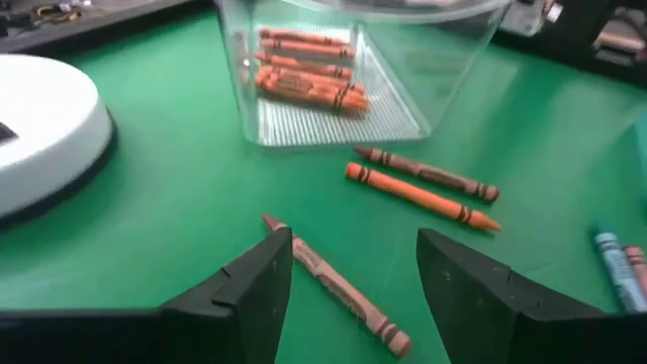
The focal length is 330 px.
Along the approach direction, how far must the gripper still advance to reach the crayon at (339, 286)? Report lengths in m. 0.024 m.
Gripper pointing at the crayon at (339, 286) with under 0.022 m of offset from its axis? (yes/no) No.
